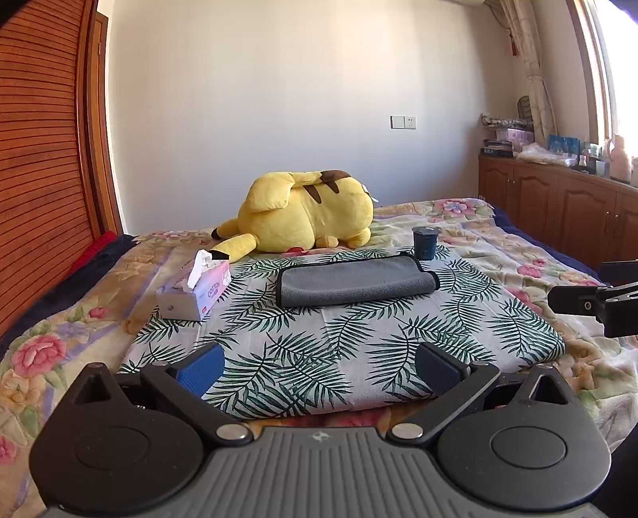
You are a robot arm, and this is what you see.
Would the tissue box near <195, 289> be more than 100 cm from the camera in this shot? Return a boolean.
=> false
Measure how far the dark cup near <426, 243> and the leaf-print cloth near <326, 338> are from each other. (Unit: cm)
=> 34.1 cm or so.
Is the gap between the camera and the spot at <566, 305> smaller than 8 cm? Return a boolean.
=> false
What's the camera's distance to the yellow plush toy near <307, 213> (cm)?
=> 75.3 cm or so.
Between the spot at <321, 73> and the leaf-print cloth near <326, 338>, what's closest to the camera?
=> I'd say the leaf-print cloth near <326, 338>.
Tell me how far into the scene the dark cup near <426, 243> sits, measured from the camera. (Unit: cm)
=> 60.5 cm.
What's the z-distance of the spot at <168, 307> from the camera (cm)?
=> Maybe 43.8 cm.
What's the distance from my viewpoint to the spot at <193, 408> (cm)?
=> It's 6.8 cm away.
